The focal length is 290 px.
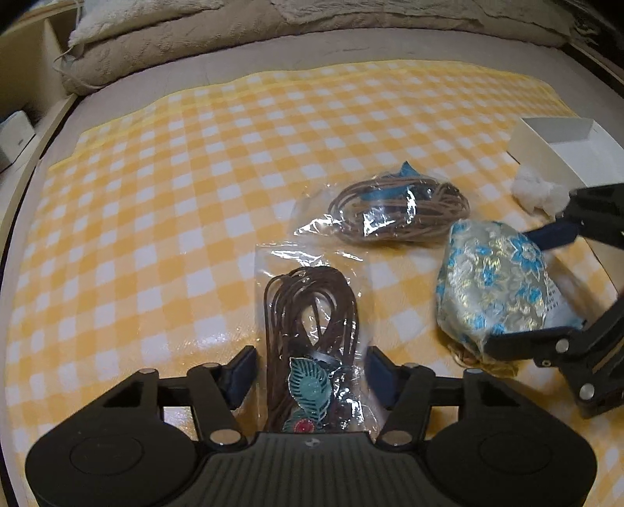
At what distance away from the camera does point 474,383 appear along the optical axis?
0.270 feet

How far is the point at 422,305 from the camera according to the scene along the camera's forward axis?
0.602ft

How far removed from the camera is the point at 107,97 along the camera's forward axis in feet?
1.25

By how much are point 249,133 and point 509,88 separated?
502mm

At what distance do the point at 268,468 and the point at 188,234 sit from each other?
197 mm

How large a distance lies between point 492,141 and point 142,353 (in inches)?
16.51

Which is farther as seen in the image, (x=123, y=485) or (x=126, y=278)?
(x=126, y=278)

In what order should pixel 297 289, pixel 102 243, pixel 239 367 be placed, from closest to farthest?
pixel 239 367, pixel 297 289, pixel 102 243

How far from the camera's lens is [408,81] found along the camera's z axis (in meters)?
0.34

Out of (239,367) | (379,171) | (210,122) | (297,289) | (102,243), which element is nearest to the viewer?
(239,367)

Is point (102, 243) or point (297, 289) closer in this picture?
point (297, 289)

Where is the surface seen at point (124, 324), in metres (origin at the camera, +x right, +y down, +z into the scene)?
(-0.128, 0.027, 0.170)

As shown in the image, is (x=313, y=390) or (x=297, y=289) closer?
(x=313, y=390)

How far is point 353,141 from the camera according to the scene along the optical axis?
0.904 feet

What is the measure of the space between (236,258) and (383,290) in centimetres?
10.3

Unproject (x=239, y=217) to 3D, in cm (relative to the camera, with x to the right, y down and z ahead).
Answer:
(-5.6, -5.3, 21.9)

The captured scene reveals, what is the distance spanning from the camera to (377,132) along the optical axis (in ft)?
0.93

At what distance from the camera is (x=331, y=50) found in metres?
0.42

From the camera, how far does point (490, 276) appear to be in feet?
0.47

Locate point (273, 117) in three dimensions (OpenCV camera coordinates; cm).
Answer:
(-4.4, -19.3, 29.6)

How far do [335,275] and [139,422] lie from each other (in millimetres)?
143

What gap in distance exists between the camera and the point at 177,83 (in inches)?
14.55

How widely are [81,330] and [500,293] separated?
0.913 ft
